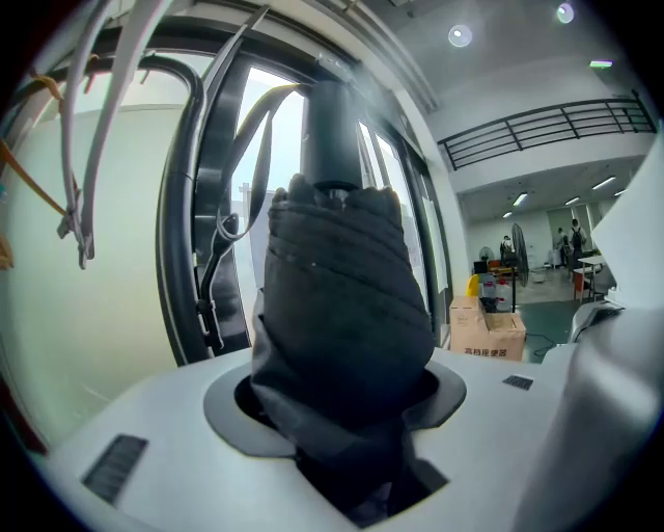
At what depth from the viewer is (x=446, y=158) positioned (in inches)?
98.86

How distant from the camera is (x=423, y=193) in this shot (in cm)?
183.0

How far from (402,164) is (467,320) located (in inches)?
62.14

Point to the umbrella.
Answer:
(342,313)

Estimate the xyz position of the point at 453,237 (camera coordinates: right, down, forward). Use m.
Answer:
(1.658, -0.398, 1.836)

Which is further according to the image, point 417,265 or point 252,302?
point 417,265

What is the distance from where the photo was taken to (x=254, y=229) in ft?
1.353

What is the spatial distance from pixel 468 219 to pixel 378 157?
14.855 feet

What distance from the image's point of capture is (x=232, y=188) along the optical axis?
0.374 meters

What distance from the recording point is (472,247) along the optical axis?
3.627m

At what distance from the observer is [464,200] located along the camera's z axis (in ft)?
11.437

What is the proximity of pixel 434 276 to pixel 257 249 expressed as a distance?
1.469m

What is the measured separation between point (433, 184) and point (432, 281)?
1555 mm

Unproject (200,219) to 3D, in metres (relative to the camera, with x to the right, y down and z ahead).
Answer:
(-0.326, -0.114, 0.309)

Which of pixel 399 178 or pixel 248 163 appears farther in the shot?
pixel 399 178

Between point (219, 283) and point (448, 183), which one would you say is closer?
point (219, 283)

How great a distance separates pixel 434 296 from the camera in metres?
1.311

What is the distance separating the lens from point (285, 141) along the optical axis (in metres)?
0.499
